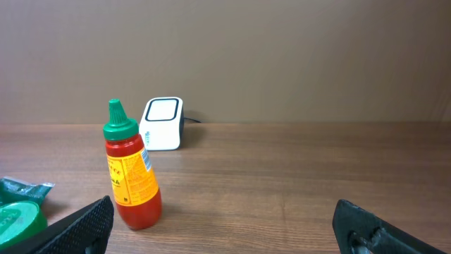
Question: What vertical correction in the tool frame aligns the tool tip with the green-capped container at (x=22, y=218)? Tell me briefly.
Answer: About 11.6 centimeters down.

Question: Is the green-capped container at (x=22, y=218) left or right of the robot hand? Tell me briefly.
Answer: That's left.

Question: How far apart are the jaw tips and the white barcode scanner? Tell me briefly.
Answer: About 44.4 centimeters.

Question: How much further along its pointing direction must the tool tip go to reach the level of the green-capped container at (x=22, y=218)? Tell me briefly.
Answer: The green-capped container at (x=22, y=218): 10.3 centimeters.

